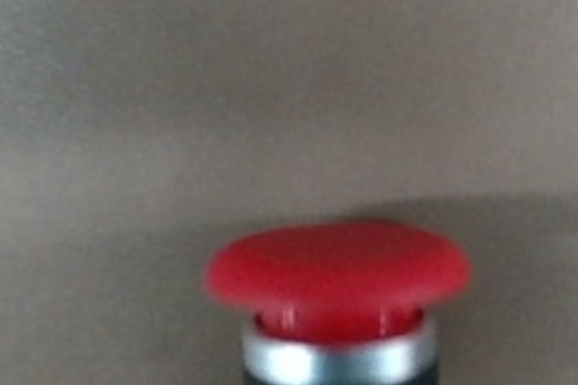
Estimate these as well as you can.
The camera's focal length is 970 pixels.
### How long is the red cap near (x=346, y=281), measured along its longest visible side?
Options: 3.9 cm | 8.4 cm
3.9 cm

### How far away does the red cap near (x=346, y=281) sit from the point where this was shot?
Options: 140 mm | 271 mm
140 mm

